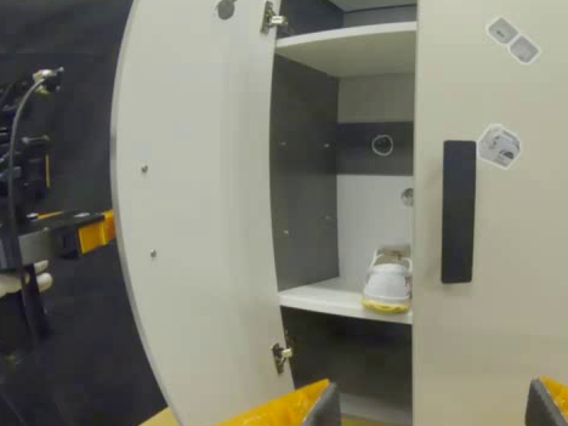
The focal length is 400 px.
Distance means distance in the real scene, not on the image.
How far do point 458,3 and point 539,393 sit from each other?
1.414 ft

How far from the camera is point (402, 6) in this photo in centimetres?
68.0

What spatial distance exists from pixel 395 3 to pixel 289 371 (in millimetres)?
809

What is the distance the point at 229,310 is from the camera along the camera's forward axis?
0.501 m

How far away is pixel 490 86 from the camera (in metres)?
0.345

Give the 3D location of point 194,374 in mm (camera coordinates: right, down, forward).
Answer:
(-124, 212, 433)

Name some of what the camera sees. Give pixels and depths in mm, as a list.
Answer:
- black handle [458,211]: 351 mm
- white shoe [386,280]: 516 mm

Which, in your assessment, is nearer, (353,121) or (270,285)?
(270,285)

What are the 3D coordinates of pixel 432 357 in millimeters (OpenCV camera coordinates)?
(162, 190, 395)

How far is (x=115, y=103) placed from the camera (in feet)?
1.163

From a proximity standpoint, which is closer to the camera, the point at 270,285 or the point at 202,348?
the point at 202,348

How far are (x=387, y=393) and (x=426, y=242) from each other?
1.246 feet

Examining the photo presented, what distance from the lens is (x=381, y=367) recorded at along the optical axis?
0.677 metres

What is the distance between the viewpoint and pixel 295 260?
0.659m

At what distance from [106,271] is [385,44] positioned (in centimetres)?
97.7

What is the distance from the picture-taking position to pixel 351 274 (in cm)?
80.8

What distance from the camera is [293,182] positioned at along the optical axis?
646mm
